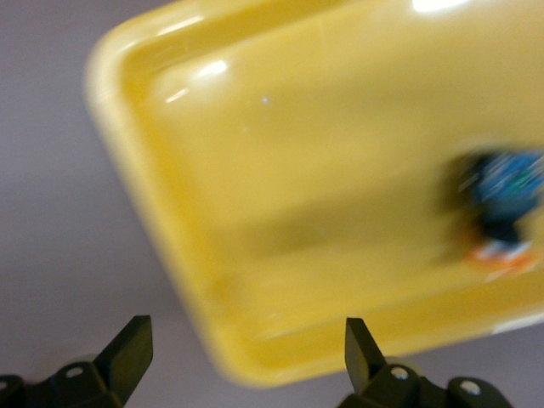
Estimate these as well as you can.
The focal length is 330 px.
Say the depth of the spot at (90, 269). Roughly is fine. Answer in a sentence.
The estimated depth of the spot at (90, 269) from the camera is 254 millimeters.
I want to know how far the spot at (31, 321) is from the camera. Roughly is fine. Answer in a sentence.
The spot at (31, 321) sits 270 millimeters from the camera.
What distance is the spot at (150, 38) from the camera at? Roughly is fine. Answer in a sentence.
From the lens, the spot at (150, 38) is about 181 millimeters away.
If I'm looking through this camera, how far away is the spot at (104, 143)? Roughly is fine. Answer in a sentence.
Looking through the camera, the spot at (104, 143) is about 221 millimeters away.
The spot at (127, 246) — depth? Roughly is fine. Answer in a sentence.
In this image, the depth of the spot at (127, 246) is roughly 248 millimeters.
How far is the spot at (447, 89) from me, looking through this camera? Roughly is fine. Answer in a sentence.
By my estimate, the spot at (447, 89) is 212 millimeters from the camera.
